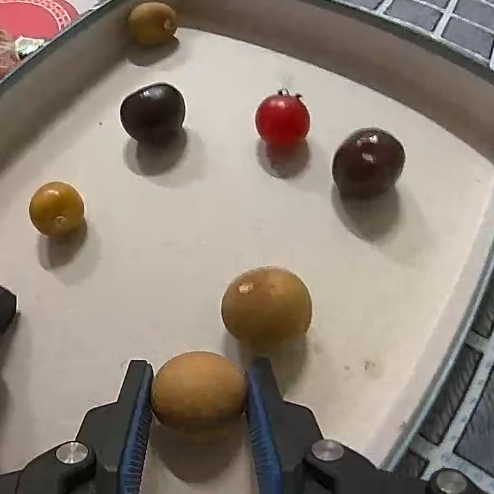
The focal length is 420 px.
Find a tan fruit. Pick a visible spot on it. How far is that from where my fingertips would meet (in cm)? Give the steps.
Where the fingertips would meet: at (199, 385), depth ≈ 12.9 cm
Tan fruit: at (199, 393), depth ≈ 10.6 cm
Forward = object depth − fingertip depth = 10.6 − 12.9 = -2.3 cm
Right of the fingertips ≈ 0.0 cm
Down from the fingertips ≈ -0.4 cm
Total distance = √(forward² + right² + down²) = √((-2.3)² + 0.0² + (-0.4)²) = 2.3 cm
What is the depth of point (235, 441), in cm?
12.3
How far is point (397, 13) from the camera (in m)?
0.207
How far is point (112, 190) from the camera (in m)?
0.170
